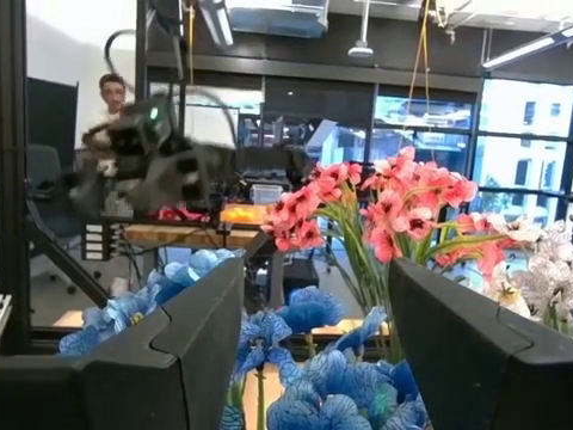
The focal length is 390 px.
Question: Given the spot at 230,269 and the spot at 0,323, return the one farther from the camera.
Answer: The spot at 0,323.

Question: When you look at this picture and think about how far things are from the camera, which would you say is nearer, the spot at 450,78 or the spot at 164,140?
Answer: The spot at 164,140.

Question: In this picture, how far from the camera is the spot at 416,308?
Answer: 0.089 m.

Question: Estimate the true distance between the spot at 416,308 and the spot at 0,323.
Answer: 0.734 m.

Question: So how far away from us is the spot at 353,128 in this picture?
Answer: 4.731 m.

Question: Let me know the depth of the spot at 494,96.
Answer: 4.747 m.

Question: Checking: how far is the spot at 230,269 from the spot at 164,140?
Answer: 0.460 m.

